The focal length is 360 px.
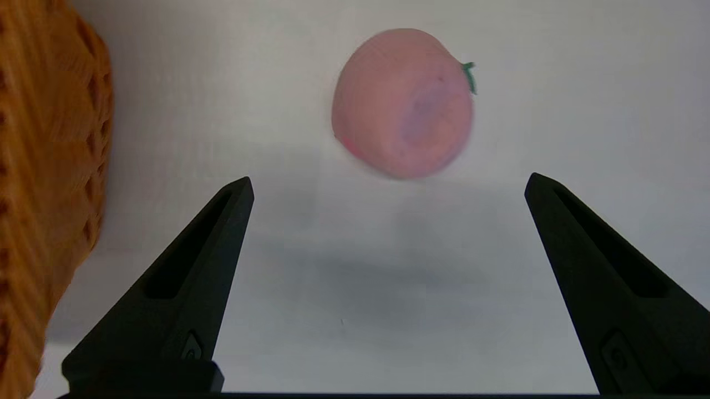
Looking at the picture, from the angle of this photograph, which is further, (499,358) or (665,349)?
(499,358)

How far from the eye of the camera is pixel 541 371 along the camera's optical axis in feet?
0.855

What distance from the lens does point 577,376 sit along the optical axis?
0.863 ft

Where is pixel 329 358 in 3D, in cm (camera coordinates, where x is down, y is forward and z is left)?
(10.6, 23.8, 1.7)

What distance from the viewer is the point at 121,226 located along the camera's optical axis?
209mm

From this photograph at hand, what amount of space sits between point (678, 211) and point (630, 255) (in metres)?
0.233

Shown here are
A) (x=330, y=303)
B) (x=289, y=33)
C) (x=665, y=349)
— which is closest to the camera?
(x=665, y=349)

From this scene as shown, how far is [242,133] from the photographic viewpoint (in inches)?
8.13

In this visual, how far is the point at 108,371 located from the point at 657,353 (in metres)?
0.099

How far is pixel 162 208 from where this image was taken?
21.0cm

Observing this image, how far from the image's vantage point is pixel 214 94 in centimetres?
20.2

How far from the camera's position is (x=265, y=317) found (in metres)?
0.229

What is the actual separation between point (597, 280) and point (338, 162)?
0.153 m

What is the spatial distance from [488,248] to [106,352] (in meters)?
0.221

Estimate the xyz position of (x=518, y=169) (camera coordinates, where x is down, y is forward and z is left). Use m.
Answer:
(-0.020, 0.234, -0.106)

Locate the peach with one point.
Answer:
[402,103]

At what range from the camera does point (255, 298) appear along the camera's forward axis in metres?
0.226

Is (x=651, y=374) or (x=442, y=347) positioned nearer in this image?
(x=651, y=374)
